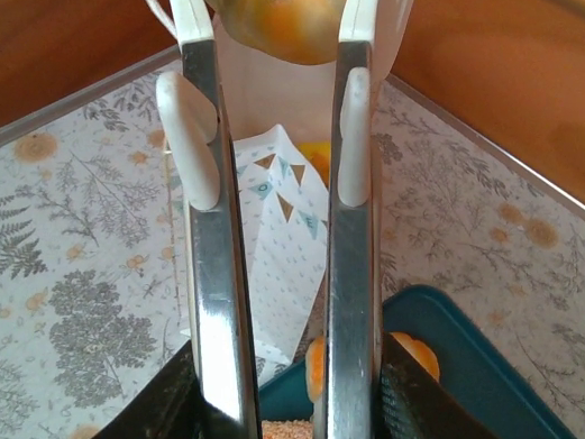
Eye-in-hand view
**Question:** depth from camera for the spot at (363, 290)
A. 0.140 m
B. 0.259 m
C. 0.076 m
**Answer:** C.

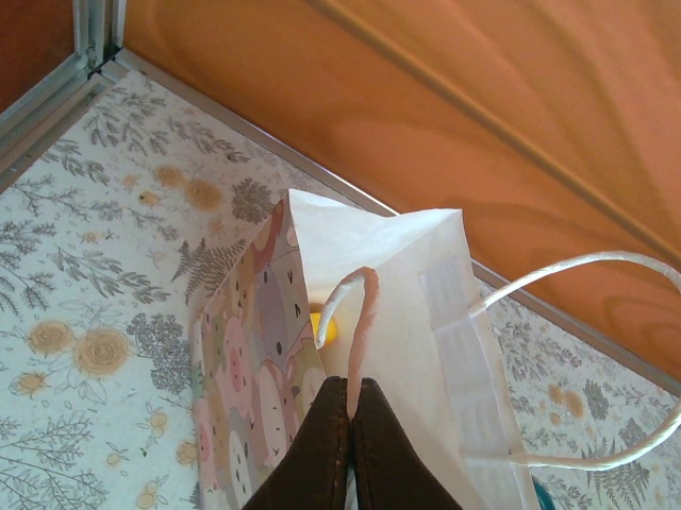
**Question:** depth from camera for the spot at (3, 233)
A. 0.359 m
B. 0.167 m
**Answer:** A.

